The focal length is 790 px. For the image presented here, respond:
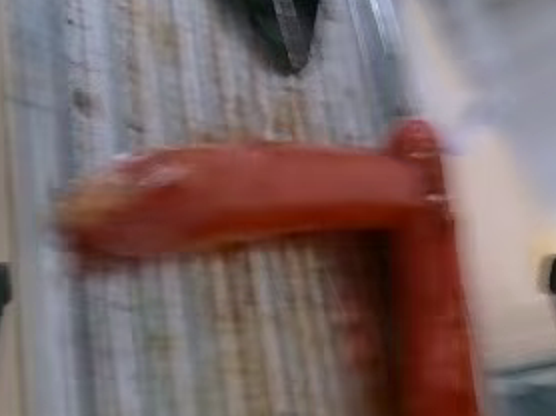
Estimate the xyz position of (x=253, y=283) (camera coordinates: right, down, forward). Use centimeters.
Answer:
(-0.6, 1.7, 17.6)

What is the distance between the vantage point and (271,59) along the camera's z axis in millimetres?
177

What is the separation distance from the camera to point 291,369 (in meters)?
0.173

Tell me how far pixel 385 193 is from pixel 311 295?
30 millimetres

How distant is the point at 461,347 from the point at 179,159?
0.277 ft

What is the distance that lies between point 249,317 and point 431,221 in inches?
1.95

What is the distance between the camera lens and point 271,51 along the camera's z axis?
17.7cm

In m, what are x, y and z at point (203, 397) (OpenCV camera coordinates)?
(-0.015, 0.038, 0.156)

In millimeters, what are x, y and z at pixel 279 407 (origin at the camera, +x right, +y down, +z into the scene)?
(0, 42, 168)

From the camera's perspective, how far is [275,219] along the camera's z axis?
147mm

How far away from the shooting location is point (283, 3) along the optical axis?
6.74 inches

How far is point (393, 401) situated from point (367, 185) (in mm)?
56

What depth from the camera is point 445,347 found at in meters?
0.181

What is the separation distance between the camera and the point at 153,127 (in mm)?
158

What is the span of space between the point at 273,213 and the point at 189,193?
0.062 ft

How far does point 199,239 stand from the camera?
137 mm

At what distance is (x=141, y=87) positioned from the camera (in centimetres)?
15.7
